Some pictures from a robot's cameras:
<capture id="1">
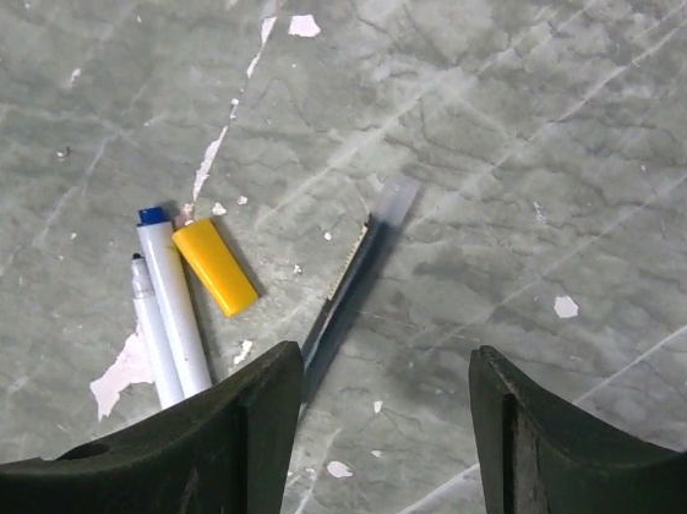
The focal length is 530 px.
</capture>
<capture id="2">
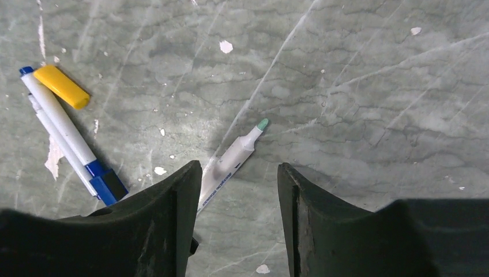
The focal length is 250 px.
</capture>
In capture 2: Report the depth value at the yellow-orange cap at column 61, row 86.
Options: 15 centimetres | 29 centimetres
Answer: 15 centimetres
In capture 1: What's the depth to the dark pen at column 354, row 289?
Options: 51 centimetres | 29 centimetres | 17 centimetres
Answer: 17 centimetres
